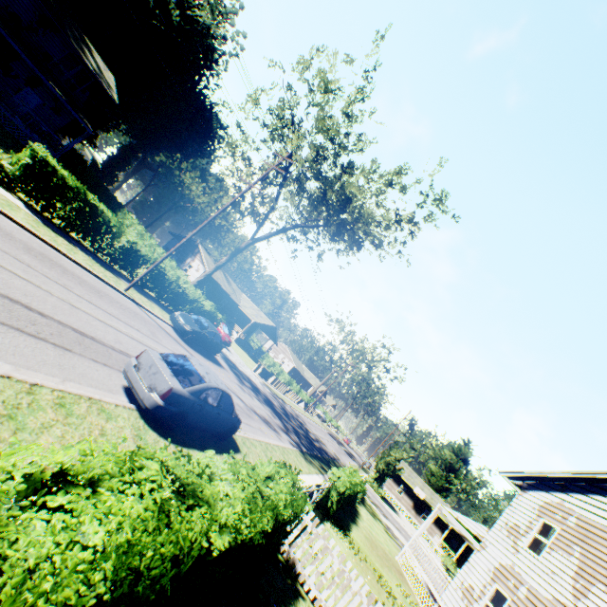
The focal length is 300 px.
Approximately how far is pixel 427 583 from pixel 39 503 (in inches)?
831

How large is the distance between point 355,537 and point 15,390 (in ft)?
54.0

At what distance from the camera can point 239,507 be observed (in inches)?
162

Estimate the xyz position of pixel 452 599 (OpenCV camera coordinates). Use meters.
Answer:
(6.95, 13.79, 14.12)

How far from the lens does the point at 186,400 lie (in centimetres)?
785

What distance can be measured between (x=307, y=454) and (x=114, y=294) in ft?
54.3

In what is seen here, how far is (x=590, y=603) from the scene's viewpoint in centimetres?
1014

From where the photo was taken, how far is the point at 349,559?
12.0 m

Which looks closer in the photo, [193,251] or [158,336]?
[158,336]

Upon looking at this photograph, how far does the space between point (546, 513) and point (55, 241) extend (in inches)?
969

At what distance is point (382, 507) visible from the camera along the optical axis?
3556 cm

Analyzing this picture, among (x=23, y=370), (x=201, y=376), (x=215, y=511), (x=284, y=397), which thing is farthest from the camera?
(x=284, y=397)

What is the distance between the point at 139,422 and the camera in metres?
7.13

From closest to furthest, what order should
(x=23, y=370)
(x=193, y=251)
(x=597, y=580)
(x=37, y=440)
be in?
1. (x=37, y=440)
2. (x=23, y=370)
3. (x=597, y=580)
4. (x=193, y=251)

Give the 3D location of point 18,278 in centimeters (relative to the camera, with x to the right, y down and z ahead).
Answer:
(-750, -66, 798)

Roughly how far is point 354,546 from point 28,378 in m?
14.6

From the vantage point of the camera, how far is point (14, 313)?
21.9 feet

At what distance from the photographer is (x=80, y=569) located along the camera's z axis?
1.89m

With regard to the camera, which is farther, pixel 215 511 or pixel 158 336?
pixel 158 336

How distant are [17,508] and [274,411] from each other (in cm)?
2536

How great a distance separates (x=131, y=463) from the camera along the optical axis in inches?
117

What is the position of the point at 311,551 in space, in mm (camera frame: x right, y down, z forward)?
(205, 6317, 7730)
